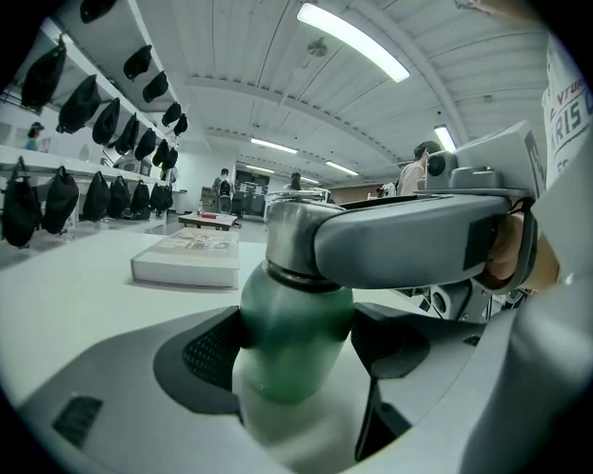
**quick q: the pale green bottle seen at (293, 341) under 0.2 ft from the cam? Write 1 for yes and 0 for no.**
0

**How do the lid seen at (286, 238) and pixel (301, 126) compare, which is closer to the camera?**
lid seen at (286, 238)

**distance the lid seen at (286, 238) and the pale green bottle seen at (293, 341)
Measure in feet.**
0.2

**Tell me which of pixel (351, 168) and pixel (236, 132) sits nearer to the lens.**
pixel (236, 132)

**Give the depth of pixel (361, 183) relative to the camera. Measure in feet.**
14.4

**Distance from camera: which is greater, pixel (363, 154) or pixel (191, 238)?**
pixel (363, 154)

